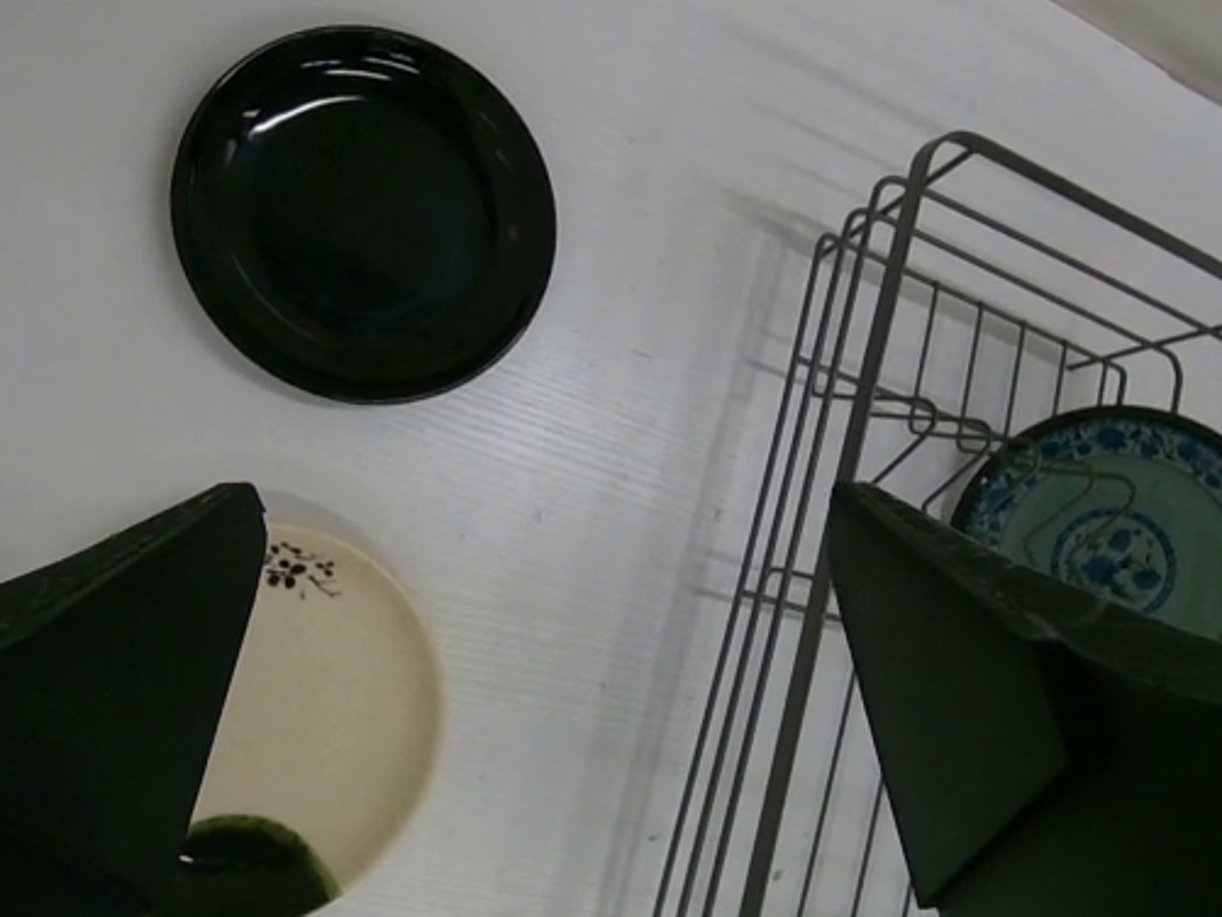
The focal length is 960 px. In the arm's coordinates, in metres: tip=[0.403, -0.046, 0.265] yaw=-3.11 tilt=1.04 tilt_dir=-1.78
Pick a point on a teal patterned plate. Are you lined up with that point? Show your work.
Teal patterned plate: at (1123, 501)
Where the gripper would land if lowered vertically: (324, 501)
Offset right in the picture: about 0.351 m
Offset up in the picture: about -0.001 m
Picture right, in the arm's axes = (cos(yaw), sin(yaw)) = (cos(-3.11), sin(-3.11)) = (-1.000, -0.032)
Picture up, in the arm's axes = (-sin(yaw), cos(yaw)) = (0.032, -1.000)
Move = offset right * picture right + offset up * picture up = 0.351 * (-1.000, -0.032) + (-0.001) * (0.032, -1.000) = (-0.351, -0.010) m
Target = tip + move = (0.403, -0.046) + (-0.351, -0.010) = (0.052, -0.056) m
Length of the move = sqrt((-0.351)^2 + (-0.010)^2) = 0.351 m
Lined up (within 0.02 m)? 0.351 >= 0.02, so no
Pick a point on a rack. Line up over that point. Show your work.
Rack: at (967, 310)
Where the gripper would land if lowered vertically: (324, 501)
Offset right in the picture: about 0.331 m
Offset up in the picture: about 0.101 m
Picture right, in the arm's axes = (cos(yaw), sin(yaw)) = (cos(-3.11), sin(-3.11)) = (-1.000, -0.032)
Picture up, in the arm's axes = (-sin(yaw), cos(yaw)) = (0.032, -1.000)
Move = offset right * picture right + offset up * picture up = 0.331 * (-1.000, -0.032) + 0.101 * (0.032, -1.000) = (-0.328, -0.112) m
Target = tip + move = (0.403, -0.046) + (-0.328, -0.112) = (0.075, -0.158) m
Length of the move = sqrt((-0.328)^2 + (-0.112)^2) = 0.347 m
Lined up to begin with (within 0.02 m)? 0.347 >= 0.02, so no
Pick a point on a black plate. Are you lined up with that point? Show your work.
Black plate: at (364, 215)
Where the gripper would land if lowered vertically: (324, 501)
Offset right in the picture: about 0.012 m
Offset up in the picture: about 0.115 m
Picture right, in the arm's axes = (cos(yaw), sin(yaw)) = (cos(-3.11), sin(-3.11)) = (-1.000, -0.032)
Picture up, in the arm's axes = (-sin(yaw), cos(yaw)) = (0.032, -1.000)
Move = offset right * picture right + offset up * picture up = 0.012 * (-1.000, -0.032) + 0.115 * (0.032, -1.000) = (-0.008, -0.115) m
Target = tip + move = (0.403, -0.046) + (-0.008, -0.115) = (0.395, -0.161) m
Length of the move = sqrt((-0.008)^2 + (-0.115)^2) = 0.115 m
Lined up (within 0.02 m)? 0.115 >= 0.02, so no
